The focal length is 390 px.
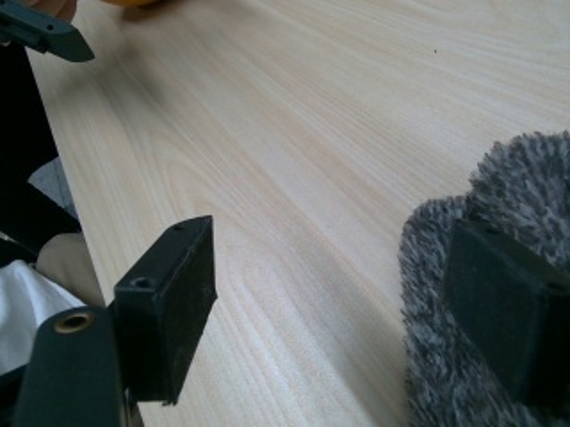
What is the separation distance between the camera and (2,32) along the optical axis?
19.9cm

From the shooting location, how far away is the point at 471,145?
0.501ft

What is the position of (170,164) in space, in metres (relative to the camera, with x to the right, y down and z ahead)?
(-0.068, -0.029, 0.230)

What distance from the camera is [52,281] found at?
1.064 ft

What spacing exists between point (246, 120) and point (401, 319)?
13.9 cm

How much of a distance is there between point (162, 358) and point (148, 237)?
150 millimetres

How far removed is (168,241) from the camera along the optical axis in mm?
86

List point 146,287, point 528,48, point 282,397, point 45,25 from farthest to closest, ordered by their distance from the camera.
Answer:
1. point 45,25
2. point 528,48
3. point 282,397
4. point 146,287

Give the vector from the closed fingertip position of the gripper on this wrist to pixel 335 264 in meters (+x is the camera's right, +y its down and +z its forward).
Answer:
(0.009, 0.014, 0.041)

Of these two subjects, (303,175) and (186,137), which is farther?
(186,137)

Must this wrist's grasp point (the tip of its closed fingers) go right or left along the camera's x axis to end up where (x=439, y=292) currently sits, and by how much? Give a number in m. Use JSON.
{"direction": "right", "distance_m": 0.036}

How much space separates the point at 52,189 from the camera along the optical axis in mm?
1622

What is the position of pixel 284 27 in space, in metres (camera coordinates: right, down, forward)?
(0.000, -0.120, 0.248)

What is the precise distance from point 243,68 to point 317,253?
0.145 m

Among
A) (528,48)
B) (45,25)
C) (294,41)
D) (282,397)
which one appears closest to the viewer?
(282,397)

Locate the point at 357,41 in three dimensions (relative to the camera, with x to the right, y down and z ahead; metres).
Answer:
(0.040, -0.094, 0.211)

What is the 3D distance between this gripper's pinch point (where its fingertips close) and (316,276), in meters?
0.047

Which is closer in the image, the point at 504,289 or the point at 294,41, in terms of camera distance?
the point at 504,289

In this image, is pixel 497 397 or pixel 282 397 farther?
pixel 282 397

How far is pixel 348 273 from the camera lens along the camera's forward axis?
14.9 cm

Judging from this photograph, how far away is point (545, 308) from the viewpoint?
6.1 centimetres

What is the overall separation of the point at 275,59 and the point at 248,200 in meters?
0.100

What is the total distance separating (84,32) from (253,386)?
0.412 meters

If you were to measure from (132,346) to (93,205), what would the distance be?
20.3cm

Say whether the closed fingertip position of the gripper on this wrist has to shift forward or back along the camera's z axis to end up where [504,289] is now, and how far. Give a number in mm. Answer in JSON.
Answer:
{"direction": "back", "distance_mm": 42}

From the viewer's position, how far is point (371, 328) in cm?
13.6

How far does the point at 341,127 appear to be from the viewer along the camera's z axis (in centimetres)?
18.7
